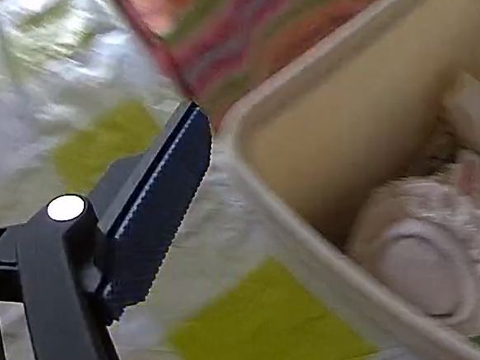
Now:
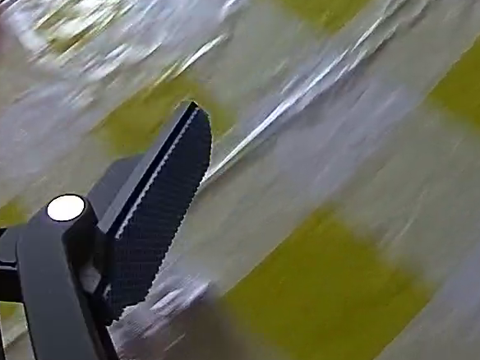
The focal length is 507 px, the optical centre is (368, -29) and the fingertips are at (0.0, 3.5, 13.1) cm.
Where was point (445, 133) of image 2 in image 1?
out of view
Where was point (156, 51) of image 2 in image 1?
out of view
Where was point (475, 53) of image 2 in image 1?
[241, 289]
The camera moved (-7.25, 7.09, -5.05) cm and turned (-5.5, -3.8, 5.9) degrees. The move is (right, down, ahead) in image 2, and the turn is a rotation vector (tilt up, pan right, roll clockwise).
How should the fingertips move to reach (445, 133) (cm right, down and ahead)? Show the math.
Same point in image 1: out of view, so can't triangulate
Depth ≈ 19.0 cm
Right of the camera ≈ 3.0 cm
Down from the camera ≈ 6.3 cm
From the fingertips = (right, down, depth) - fingertips = (3.0, 6.3, 19.0) - (0.0, 3.5, 13.1) = (3.0, 2.8, 5.9) cm
If I closed now, would that point be between the fingertips? no
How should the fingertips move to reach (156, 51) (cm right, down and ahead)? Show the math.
Same point in image 1: out of view, so can't triangulate
Depth ≈ 24.4 cm
Right of the camera ≈ -11.0 cm
Down from the camera ≈ 4.1 cm
From the fingertips = (right, down, depth) - fingertips = (-11.0, 4.1, 24.4) - (0.0, 3.5, 13.1) = (-11.0, 0.6, 11.3) cm
If I closed now, would that point be between the fingertips? no
